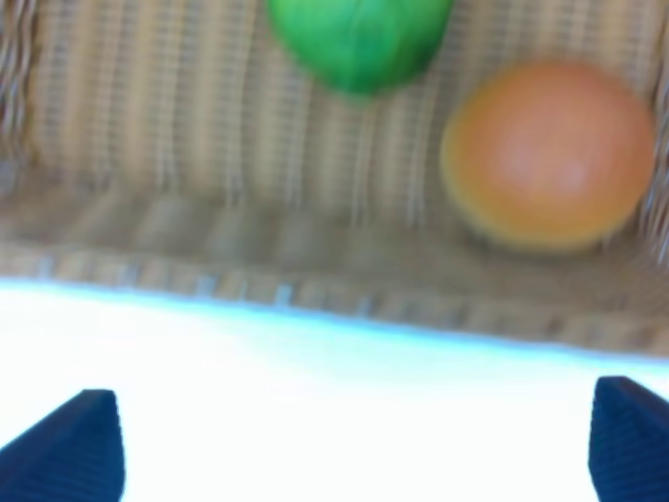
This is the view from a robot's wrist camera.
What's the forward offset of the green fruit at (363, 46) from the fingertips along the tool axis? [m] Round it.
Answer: 0.10 m
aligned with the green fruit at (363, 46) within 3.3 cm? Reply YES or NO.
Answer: NO
